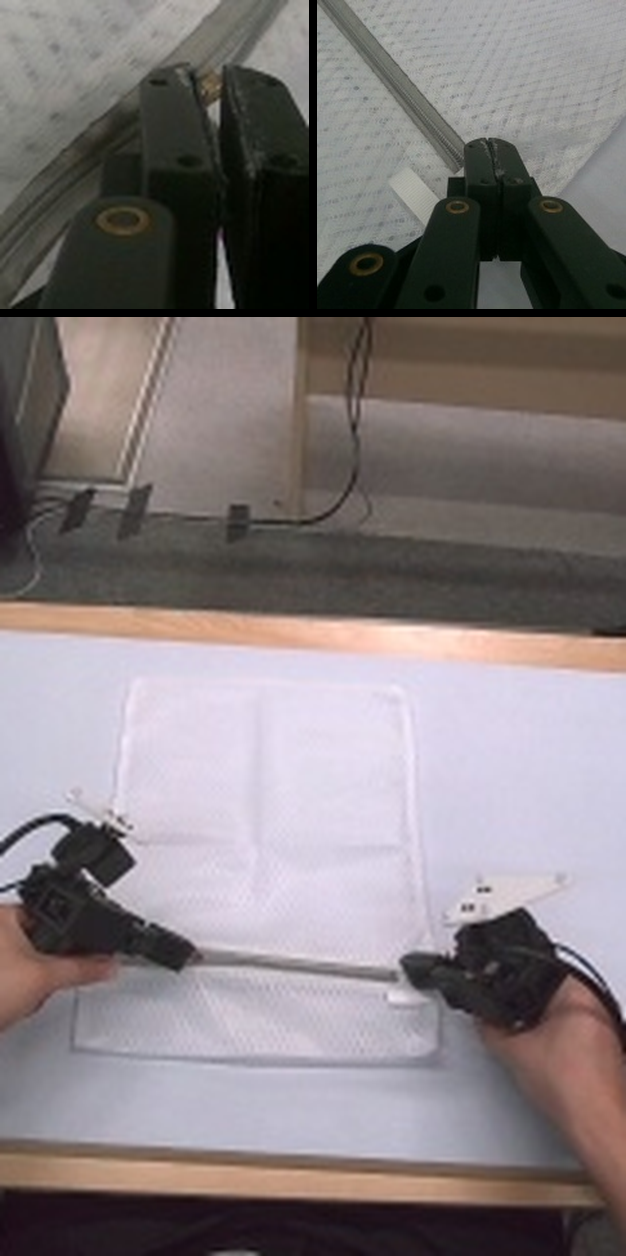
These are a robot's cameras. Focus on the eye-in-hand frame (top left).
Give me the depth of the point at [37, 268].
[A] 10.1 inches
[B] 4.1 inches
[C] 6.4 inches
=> B
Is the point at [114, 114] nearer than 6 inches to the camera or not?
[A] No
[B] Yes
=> B
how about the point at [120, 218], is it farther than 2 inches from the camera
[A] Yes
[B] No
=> A
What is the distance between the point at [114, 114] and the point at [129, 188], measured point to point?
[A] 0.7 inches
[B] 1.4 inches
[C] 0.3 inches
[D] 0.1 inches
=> B
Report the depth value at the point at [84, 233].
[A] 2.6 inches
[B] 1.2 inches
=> A
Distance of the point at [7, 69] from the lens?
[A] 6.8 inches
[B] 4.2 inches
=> B
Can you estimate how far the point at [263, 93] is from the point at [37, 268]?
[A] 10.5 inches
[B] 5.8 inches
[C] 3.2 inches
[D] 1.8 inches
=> D
